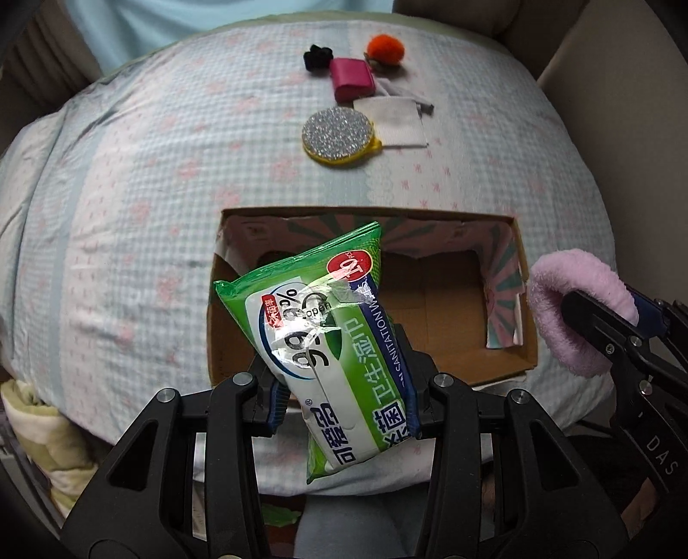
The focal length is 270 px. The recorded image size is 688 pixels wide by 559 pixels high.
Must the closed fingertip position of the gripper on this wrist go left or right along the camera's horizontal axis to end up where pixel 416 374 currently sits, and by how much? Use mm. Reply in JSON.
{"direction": "right", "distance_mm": 23}

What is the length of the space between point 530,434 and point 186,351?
0.353 metres

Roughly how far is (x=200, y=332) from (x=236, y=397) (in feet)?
0.902

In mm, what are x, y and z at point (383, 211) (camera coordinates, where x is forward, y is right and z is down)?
(241, 37, -49)

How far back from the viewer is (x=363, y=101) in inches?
15.10

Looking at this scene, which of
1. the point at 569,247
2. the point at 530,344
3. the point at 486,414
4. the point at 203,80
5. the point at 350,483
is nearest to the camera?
the point at 486,414

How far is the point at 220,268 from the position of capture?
0.752 ft

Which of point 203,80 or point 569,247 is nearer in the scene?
point 569,247

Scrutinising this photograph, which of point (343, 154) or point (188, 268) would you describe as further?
point (343, 154)

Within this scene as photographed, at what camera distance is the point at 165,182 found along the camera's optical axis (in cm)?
34.6

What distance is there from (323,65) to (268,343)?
20.66 inches

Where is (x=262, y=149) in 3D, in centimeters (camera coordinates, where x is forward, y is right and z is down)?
(36.5, -12.3, -17.5)

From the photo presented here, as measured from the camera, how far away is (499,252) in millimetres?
264

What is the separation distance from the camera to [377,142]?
0.367 meters

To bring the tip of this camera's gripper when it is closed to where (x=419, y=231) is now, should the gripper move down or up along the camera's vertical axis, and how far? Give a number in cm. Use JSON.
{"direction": "up", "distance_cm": 6.9}

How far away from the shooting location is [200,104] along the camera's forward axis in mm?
391

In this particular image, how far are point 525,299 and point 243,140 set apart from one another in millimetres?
439

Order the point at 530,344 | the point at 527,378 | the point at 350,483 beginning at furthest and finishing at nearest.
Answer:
1. the point at 527,378
2. the point at 350,483
3. the point at 530,344

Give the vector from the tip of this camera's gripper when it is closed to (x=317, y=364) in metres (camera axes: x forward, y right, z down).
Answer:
(-0.058, -0.007, -0.006)

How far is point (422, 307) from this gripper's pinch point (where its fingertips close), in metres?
0.196

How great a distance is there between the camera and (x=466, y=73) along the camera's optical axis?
45.3cm

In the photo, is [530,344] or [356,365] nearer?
[356,365]

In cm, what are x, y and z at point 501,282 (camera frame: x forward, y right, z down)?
(26.0, 17.6, 2.0)

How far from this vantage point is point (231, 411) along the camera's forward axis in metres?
0.060

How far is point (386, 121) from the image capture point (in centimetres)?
38.3

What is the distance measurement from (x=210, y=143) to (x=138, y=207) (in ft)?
0.531

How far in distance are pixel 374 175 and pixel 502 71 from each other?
1.876ft
